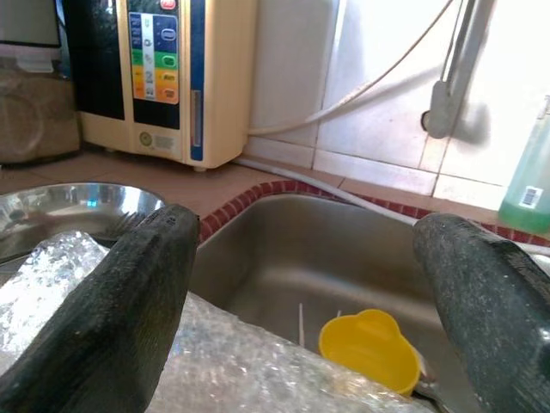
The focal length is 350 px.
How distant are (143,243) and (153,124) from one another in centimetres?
41.4

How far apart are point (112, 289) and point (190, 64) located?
0.396 m

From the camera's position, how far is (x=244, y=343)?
171mm

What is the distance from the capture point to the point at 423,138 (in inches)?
19.61

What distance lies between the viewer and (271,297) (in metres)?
0.486

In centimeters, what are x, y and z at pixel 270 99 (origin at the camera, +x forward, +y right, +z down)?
(56.0, -0.5, -16.4)

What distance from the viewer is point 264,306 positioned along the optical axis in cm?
47.1

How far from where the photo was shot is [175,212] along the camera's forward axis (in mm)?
90

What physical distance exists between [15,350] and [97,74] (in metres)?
0.396

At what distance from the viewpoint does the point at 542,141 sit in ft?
1.321

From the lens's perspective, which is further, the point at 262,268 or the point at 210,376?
the point at 262,268

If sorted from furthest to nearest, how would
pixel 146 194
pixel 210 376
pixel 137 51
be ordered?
pixel 137 51 > pixel 146 194 > pixel 210 376

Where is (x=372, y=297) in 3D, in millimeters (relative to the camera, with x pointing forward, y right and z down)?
(491, 142, 138)

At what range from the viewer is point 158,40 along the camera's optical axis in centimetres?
41.0

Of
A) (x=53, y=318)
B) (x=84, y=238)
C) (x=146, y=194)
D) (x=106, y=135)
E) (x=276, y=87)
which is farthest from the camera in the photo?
(x=276, y=87)

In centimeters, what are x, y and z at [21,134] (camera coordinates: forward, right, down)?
(42.0, -30.7, -8.0)

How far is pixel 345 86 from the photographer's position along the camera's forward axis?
51.4cm

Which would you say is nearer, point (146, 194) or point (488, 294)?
point (488, 294)

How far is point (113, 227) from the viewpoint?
1.067ft

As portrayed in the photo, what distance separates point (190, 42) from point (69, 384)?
1.354 feet

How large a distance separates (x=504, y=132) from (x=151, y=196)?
1.495 ft

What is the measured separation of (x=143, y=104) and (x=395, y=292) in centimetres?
42.6

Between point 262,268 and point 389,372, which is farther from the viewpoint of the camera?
point 262,268
